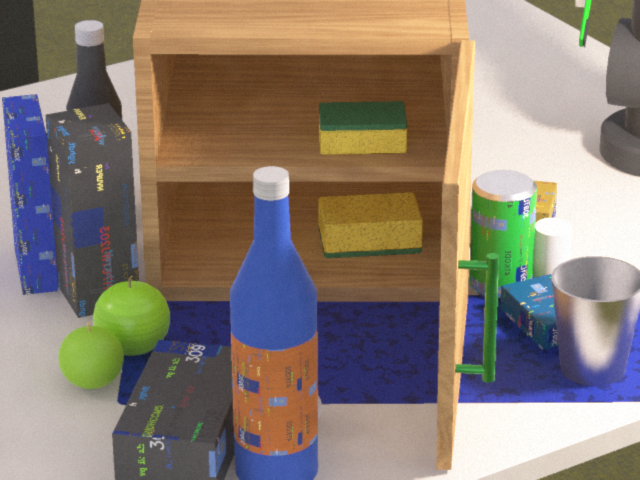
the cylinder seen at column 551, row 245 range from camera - 2.26 m
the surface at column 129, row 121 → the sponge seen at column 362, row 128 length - 0.53 m
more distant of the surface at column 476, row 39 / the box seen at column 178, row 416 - The surface at column 476, row 39
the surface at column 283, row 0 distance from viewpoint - 2.22 m
